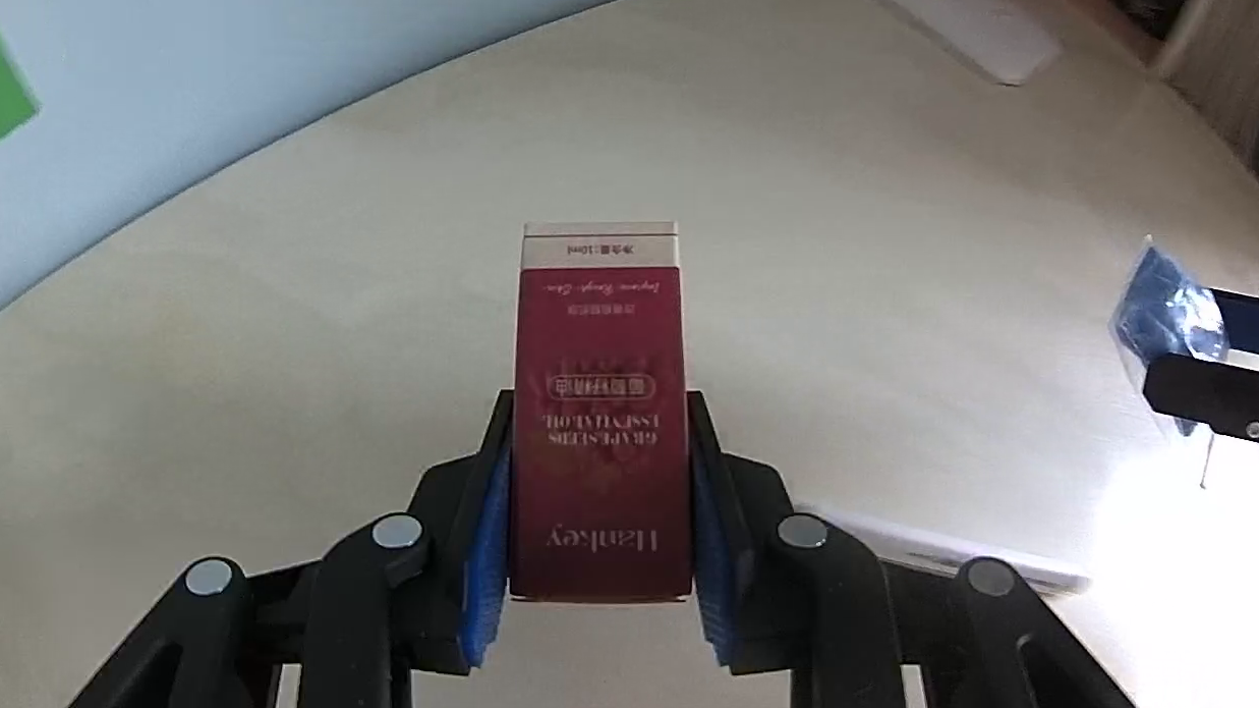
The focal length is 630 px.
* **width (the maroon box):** 2.7 centimetres
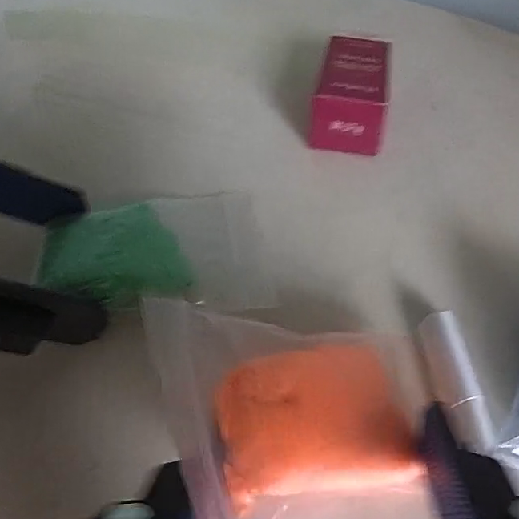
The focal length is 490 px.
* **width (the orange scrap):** 4.3 centimetres
